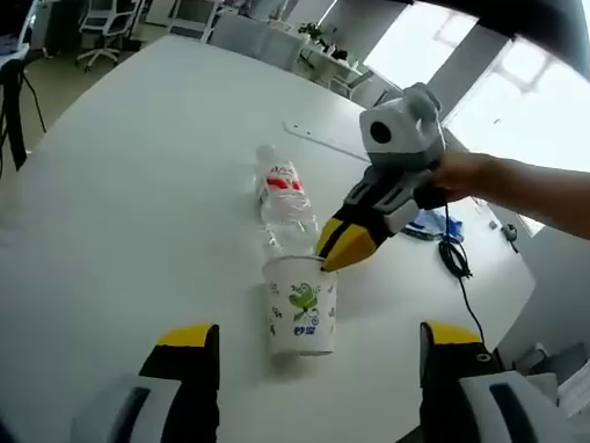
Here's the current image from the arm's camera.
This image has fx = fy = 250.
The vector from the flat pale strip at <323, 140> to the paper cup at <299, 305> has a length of 0.47 metres.
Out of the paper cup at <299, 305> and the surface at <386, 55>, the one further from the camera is the surface at <386, 55>.
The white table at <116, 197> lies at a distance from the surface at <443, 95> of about 3.42 metres.
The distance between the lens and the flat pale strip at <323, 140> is 0.57 metres.
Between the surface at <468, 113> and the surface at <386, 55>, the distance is 2.13 metres.
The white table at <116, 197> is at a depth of 0.22 metres.
